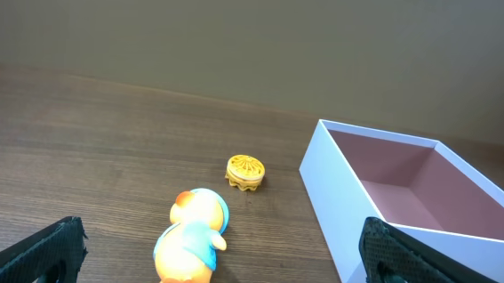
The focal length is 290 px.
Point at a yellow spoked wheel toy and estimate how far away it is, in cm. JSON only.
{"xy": [245, 168], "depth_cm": 38.5}
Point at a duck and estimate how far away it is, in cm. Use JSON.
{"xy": [188, 243], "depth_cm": 23.5}
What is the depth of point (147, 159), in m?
0.40
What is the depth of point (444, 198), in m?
0.39
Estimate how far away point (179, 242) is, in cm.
23.7
